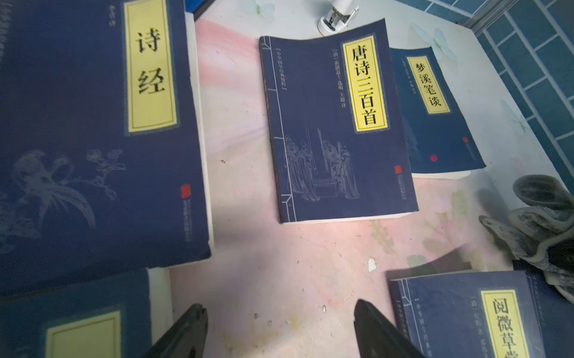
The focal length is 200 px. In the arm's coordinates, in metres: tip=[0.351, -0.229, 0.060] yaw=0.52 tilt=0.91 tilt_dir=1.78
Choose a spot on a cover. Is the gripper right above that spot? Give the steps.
Cover: pixel (343, 177)
Where the gripper would land: (256, 297)
Gap right in the picture ≈ 0.070 m
Gap up in the picture ≈ 0.088 m
Picture right, in the arm's axes = (cos(yaw), sin(yaw)) = (cos(0.52), sin(0.52)) = (0.868, 0.497)
Picture up, in the arm's axes = (-sin(yaw), cos(yaw)) = (-0.497, 0.868)
Move = gap right × picture right + gap up × picture up = 0.070 × (0.868, 0.497) + 0.088 × (-0.497, 0.868) = (0.017, 0.111) m
Target = tip + move = (0.351, -0.229) + (0.017, 0.111) = (0.368, -0.118) m
Distance to move = √(0.017² + 0.111²) = 0.112 m
Lined up (within 0.02 m)? 0.112 ≥ 0.02, so no
